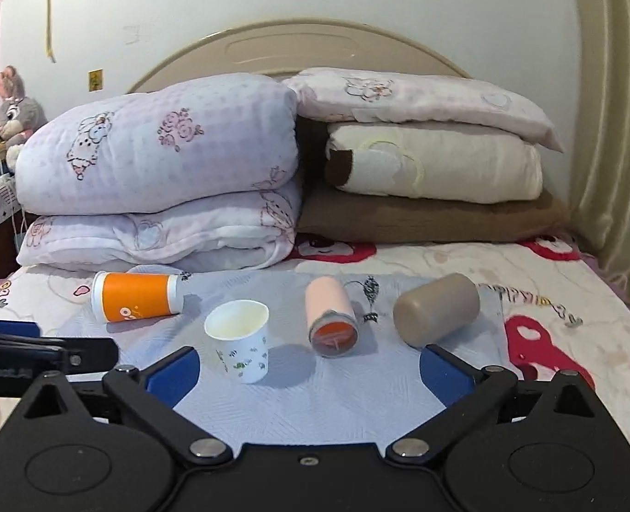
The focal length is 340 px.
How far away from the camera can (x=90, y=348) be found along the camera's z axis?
13.5 centimetres

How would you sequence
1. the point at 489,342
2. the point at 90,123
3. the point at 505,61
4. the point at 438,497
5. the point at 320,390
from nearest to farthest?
the point at 438,497, the point at 320,390, the point at 489,342, the point at 90,123, the point at 505,61

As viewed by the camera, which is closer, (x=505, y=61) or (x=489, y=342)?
(x=489, y=342)

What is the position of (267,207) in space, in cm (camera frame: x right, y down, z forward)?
(-8.6, -8.8, 61.4)

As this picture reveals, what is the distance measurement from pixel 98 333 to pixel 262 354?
290 mm

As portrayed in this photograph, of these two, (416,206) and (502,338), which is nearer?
(502,338)

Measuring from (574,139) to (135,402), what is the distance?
4.875 ft

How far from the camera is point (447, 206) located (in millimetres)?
685

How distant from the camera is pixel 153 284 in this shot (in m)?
0.463

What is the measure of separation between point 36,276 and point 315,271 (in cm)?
64.4

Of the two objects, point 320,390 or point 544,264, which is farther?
point 544,264

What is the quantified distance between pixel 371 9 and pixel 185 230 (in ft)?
2.950

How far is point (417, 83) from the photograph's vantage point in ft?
2.082

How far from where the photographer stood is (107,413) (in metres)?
0.075

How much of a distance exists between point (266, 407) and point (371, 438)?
118 mm

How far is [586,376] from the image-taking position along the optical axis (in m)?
0.351

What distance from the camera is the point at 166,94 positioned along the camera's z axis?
55.4cm

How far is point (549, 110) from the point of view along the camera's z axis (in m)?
0.961

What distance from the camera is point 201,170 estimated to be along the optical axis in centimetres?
54.7

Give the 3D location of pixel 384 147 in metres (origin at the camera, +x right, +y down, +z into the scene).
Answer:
(0.132, -0.208, 0.625)

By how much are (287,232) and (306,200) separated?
0.482 feet

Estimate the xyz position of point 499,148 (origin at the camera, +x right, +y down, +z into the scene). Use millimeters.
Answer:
(387, -228, 620)

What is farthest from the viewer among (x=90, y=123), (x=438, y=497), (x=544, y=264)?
(x=544, y=264)
